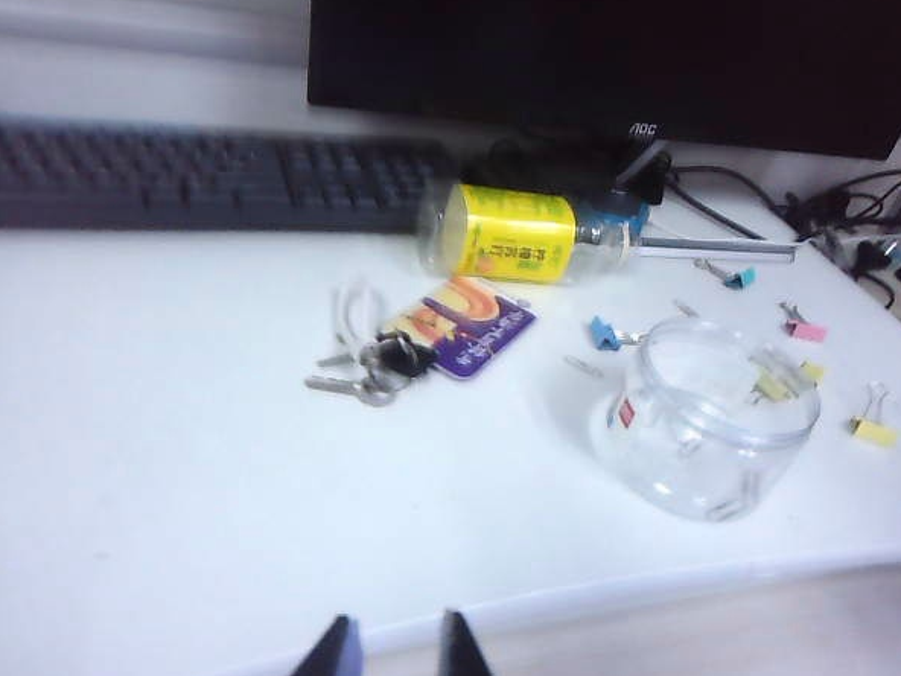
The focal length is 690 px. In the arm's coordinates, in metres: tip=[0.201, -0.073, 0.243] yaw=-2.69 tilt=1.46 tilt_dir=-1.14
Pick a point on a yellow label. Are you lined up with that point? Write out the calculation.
Yellow label: pixel (519, 232)
Where the gripper would land, going straight down: below the image
Gap right in the image ≈ 0.065 m
Gap up in the image ≈ 0.394 m
Image right, in the arm's axes = (cos(yaw), sin(yaw)) = (cos(-2.69), sin(-2.69)) = (-0.900, -0.436)
Image up, in the arm's axes = (-sin(yaw), cos(yaw)) = (0.436, -0.900)
Move = gap right × image right + gap up × image up = 0.065 × (-0.900, -0.436) + 0.394 × (0.436, -0.900) = (0.113, -0.383) m
Goal = tip + move = (0.201, -0.073) + (0.113, -0.383) = (0.314, -0.456) m
Length of the move = √(0.113² + (-0.383)²) = 0.399 m
Lined up (within 0.02 m)? 0.399 ≥ 0.02, so no
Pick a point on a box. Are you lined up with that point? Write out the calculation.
Box: pixel (711, 425)
Where the gripper would land, going straight down: below the image
Gap right in the image ≈ 0.154 m
Gap up in the image ≈ 0.208 m
Image right, in the arm's axes = (cos(yaw), sin(yaw)) = (cos(-2.69), sin(-2.69)) = (-0.900, -0.436)
Image up, in the arm's axes = (-sin(yaw), cos(yaw)) = (0.436, -0.900)
Move = gap right × image right + gap up × image up = 0.154 × (-0.900, -0.436) + 0.208 × (0.436, -0.900) = (-0.048, -0.254) m
Goal = tip + move = (0.201, -0.073) + (-0.048, -0.254) = (0.153, -0.327) m
Length of the move = √((-0.048)² + (-0.254)²) = 0.258 m
Lined up (within 0.02 m)? 0.258 ≥ 0.02, so no
